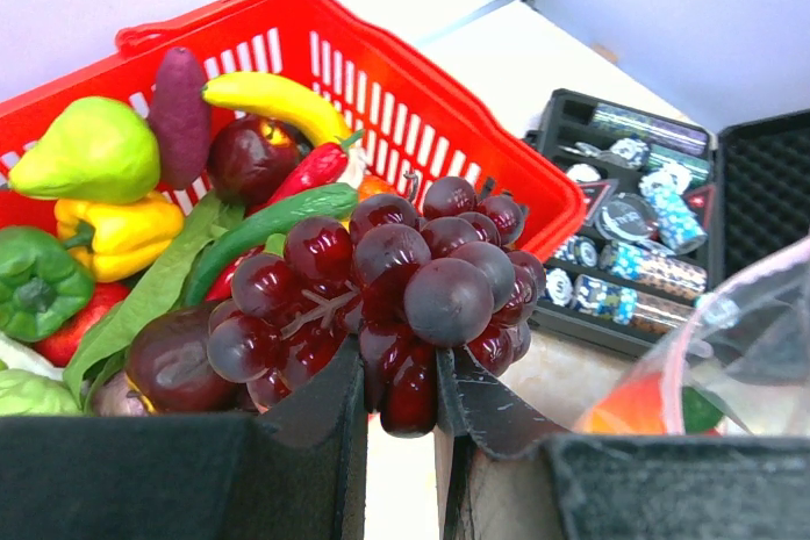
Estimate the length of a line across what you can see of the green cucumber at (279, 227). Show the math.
Actual size ≈ 13.5 cm
Edges: (188, 280), (350, 186)
Apparent size = sqrt((350 - 188)^2 + (280 - 186)^2) = 187 px
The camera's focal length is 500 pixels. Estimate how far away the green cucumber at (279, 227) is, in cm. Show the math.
Distance = focal length * actual size / apparent size = 500 * 13.5 / 187 = 36.1 cm
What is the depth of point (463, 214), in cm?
14.9
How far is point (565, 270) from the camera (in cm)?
51.9
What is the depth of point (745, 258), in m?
0.540
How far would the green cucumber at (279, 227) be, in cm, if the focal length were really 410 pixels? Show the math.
Distance = focal length * actual size / apparent size = 410 * 13.5 / 187 = 29.6 cm
